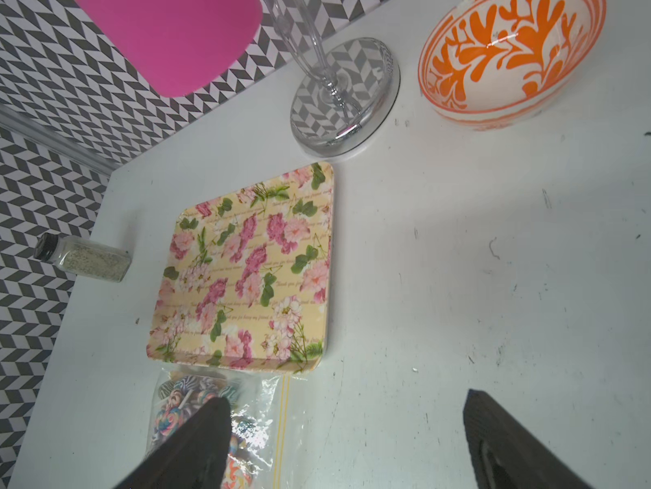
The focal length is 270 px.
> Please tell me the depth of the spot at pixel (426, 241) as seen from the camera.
The spot at pixel (426, 241) lies at roughly 233 mm from the camera.
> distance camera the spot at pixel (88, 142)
The estimated depth of the spot at pixel (88, 142) from the camera is 671 mm.
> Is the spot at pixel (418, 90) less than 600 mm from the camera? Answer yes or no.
yes
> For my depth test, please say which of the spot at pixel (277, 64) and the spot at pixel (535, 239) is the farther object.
From the camera's viewpoint, the farther of the spot at pixel (277, 64) and the spot at pixel (535, 239) is the spot at pixel (277, 64).
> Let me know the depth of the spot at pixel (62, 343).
From the lens, the spot at pixel (62, 343) is about 543 mm away.
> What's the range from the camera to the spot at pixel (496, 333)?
The distance between the lens and the spot at pixel (496, 333) is 189 mm.
